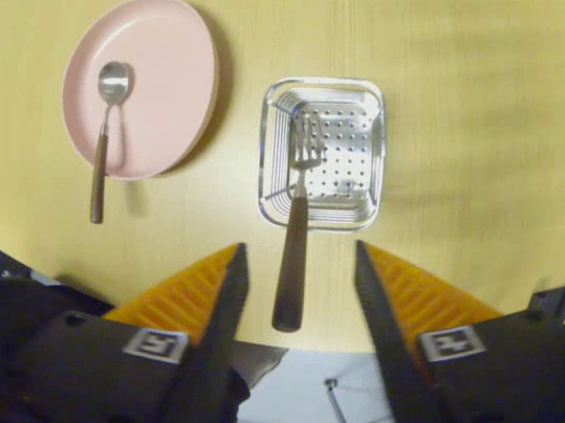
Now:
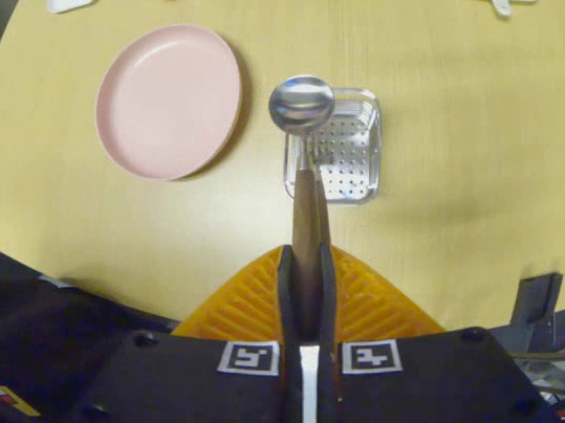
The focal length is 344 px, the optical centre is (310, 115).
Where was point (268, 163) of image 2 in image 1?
[254, 155]
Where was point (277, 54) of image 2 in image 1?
[263, 26]
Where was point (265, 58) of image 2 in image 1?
[249, 30]
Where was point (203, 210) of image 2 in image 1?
[183, 208]
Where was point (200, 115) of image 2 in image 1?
[176, 99]
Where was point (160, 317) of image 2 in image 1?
hidden
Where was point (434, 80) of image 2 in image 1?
[451, 58]
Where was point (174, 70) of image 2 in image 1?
[147, 47]
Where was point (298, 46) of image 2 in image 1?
[288, 15]
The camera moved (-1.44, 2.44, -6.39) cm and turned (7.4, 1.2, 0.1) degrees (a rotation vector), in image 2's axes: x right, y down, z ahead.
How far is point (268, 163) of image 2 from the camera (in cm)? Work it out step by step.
Match in image 1: (254, 155)
Lens distortion: too large to triangulate
Depth ≈ 37.4 cm
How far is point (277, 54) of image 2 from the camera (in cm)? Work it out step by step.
Match in image 1: (263, 26)
Lens distortion: too large to triangulate
Depth ≈ 41.3 cm
